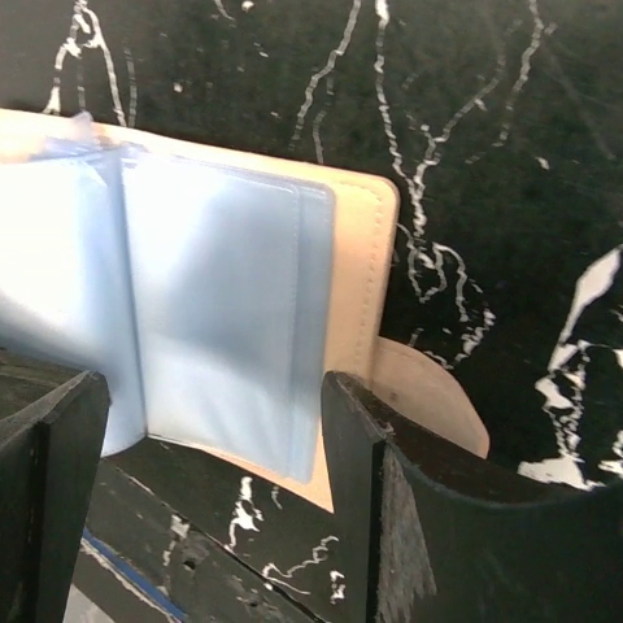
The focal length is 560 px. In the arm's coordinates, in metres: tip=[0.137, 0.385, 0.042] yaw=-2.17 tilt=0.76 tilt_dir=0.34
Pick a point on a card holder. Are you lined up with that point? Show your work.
Card holder: pixel (18, 223)
Going straight down, the gripper lands at: (248, 357)
Error right in the image ~ -0.053 m
Error up in the image ~ 0.037 m
Image right, in the arm's axes = (cos(yaw), sin(yaw)) = (cos(-2.17), sin(-2.17)) = (-0.564, -0.826)
Image up, in the arm's axes = (-sin(yaw), cos(yaw)) = (0.826, -0.564)
Move = error right * image right + error up * image up = -0.053 * (-0.564, -0.826) + 0.037 * (0.826, -0.564) = (0.060, 0.023) m
Target = tip + move = (0.137, 0.385) + (0.060, 0.023) = (0.197, 0.408) m
Distance to move = sqrt(0.060**2 + 0.023**2) = 0.064 m
Lined up (within 0.02 m)? 0.064 >= 0.02, so no
